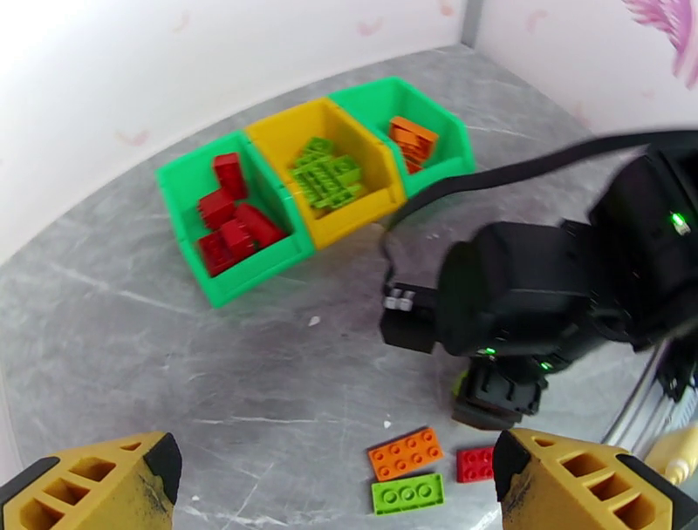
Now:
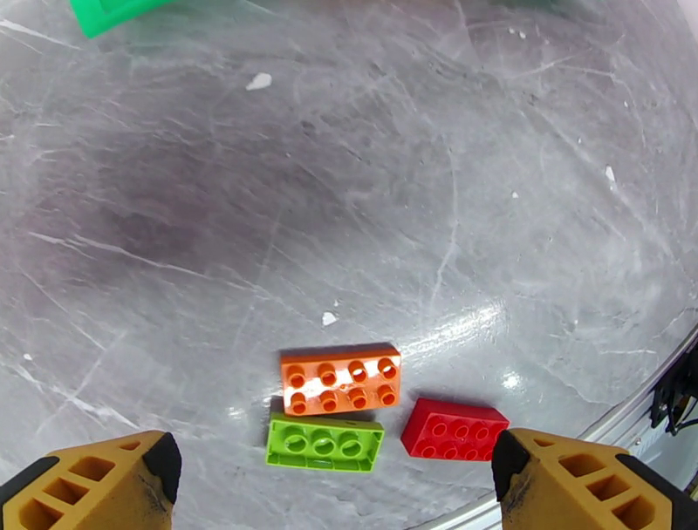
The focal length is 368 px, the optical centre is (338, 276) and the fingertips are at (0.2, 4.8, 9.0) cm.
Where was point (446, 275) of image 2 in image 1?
[441, 381]
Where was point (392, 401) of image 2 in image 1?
[437, 453]
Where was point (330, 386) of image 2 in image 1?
[399, 455]
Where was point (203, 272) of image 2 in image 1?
[314, 419]
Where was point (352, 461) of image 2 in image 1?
[430, 502]
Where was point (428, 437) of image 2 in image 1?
[468, 466]
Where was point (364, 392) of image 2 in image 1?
[420, 453]
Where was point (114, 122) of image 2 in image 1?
[241, 354]
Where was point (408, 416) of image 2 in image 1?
[455, 465]
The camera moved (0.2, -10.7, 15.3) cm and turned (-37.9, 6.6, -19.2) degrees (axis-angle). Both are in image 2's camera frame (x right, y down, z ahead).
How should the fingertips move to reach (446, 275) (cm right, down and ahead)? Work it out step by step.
Match in image 1: (441, 381)
Lens distortion: too large to triangulate
Depth by eye: about 19.6 cm
Right of the camera: about 5.9 cm
Down from the camera: about -0.1 cm
Offset = (right, down, depth) - fingertips = (5.9, -0.1, 19.6) - (0.2, 4.8, 9.0) = (5.7, -4.9, 10.6) cm
Between the fingers? no
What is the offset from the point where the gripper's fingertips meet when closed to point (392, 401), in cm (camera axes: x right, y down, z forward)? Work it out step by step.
Match in image 1: (437, 453)
Lens distortion: too large to triangulate
Depth by eye: about 18.9 cm
Right of the camera: about 2.9 cm
Down from the camera: about 6.8 cm
Offset = (right, down, depth) - fingertips = (2.9, 6.8, 18.9) - (0.2, 4.8, 9.0) = (2.7, 2.0, 9.9) cm
Between the fingers? no
